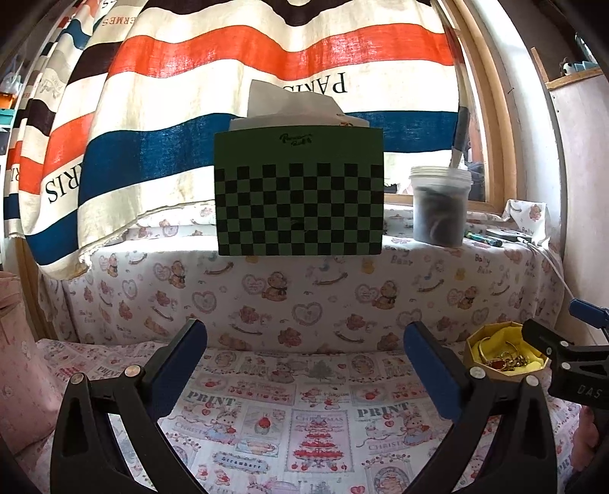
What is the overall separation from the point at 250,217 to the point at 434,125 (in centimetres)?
27.6

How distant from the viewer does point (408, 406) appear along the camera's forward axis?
7.15 inches

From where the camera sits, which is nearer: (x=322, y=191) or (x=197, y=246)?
(x=322, y=191)

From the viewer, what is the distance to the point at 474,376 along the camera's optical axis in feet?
0.181

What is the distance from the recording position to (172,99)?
205 millimetres

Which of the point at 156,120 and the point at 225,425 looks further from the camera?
the point at 156,120

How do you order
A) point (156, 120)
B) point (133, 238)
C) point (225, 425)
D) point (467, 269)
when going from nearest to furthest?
1. point (225, 425)
2. point (156, 120)
3. point (467, 269)
4. point (133, 238)

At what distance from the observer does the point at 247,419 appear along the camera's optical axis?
17.3cm

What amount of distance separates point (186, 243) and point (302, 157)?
0.203m

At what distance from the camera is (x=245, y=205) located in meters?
0.225

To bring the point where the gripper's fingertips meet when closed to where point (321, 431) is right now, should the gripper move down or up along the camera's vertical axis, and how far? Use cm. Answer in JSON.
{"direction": "down", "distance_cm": 12.5}

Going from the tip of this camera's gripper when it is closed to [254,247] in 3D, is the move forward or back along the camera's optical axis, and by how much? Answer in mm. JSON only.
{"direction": "forward", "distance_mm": 106}

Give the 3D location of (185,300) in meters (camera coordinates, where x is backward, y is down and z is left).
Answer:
(-0.279, 0.062, 0.156)

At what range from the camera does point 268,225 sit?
23.0 cm

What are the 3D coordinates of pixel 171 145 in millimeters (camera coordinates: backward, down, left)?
(-228, -131, 159)

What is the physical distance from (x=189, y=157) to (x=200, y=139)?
0.024 metres

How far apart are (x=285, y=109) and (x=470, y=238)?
345mm

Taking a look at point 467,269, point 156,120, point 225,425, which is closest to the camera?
point 225,425

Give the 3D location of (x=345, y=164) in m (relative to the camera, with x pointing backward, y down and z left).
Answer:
(-0.211, -0.086, -0.040)

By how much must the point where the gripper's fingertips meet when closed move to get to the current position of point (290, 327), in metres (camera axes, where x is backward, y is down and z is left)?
(-0.151, 0.057, 0.016)

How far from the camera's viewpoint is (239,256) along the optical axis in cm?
26.2

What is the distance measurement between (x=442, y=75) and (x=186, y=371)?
40.1cm

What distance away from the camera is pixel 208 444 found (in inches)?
5.41

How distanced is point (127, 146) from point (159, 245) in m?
0.155

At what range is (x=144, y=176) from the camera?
8.81 inches

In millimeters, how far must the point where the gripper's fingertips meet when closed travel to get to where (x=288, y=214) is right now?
122

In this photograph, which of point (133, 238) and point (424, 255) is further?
point (133, 238)
